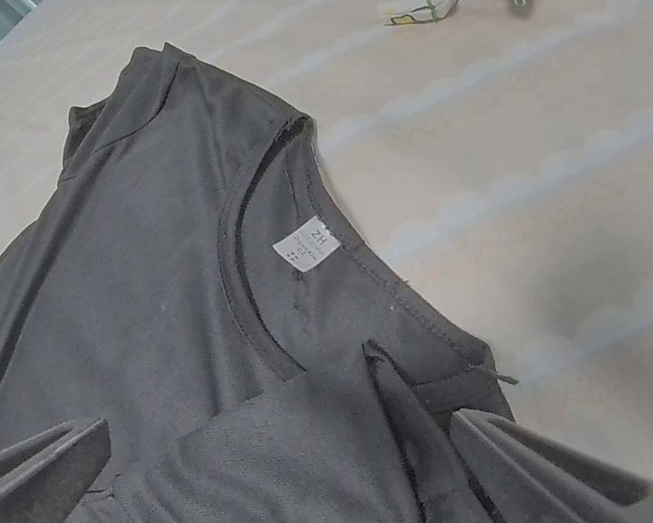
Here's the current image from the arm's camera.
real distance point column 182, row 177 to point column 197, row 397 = 145 millimetres.
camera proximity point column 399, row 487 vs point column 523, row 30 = Point column 399, row 487.
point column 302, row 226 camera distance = 192 millimetres.
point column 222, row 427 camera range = 169 millimetres.
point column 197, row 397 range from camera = 184 millimetres.
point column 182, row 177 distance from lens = 242 millimetres.
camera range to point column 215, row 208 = 220 millimetres.
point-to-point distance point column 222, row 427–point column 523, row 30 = 286 millimetres.
